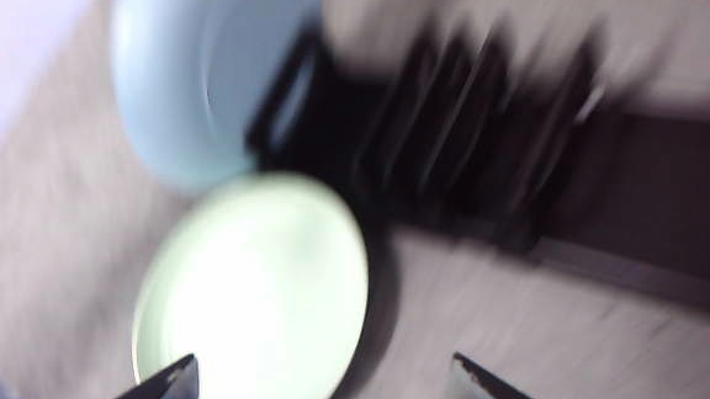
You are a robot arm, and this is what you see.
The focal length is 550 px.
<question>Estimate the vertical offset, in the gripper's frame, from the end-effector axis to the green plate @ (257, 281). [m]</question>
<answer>It's 0.096 m down in the gripper's frame.</answer>
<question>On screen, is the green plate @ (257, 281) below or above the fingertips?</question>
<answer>The green plate @ (257, 281) appears above the fingertips in the 2D image.</answer>
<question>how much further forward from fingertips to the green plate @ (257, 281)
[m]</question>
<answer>Approximately 0.275 m.</answer>
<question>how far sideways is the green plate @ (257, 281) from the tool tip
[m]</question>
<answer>0.052 m to the left, approximately.</answer>
